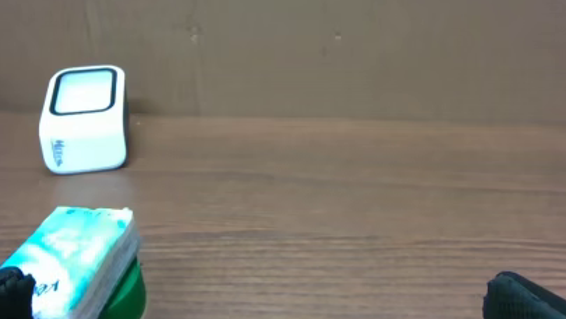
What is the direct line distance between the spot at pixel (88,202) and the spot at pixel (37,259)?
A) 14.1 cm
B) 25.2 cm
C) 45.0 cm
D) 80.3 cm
B) 25.2 cm
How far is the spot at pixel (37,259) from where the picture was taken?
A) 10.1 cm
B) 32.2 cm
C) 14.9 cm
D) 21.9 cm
D) 21.9 cm
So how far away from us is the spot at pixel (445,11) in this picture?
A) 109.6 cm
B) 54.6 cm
B) 54.6 cm
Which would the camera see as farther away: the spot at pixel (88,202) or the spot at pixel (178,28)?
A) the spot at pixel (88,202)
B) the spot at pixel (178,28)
B) the spot at pixel (178,28)
